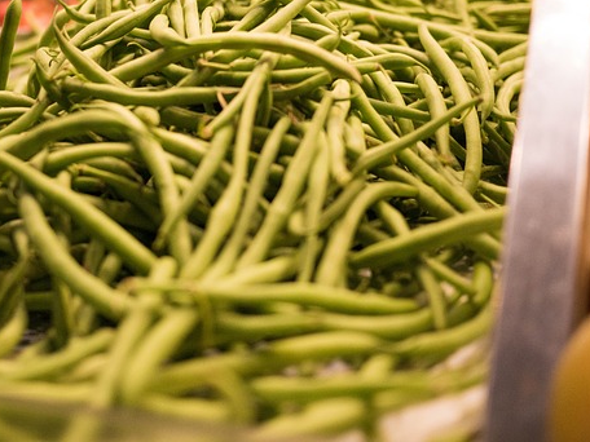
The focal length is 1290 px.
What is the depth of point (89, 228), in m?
0.689
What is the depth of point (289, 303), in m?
0.655
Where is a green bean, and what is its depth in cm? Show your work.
Position in the image: (459, 98)
Endpoints: (425, 26), (475, 189)
Span in pixels = sqrt((475 - 425)**2 + (189 - 26)**2) = 170 px
Actual span ~ 10.3 cm
Depth = focal length * actual span / span in pixels = 1290 * 10.3 / 170 = 78.2 cm
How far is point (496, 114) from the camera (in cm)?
78.2
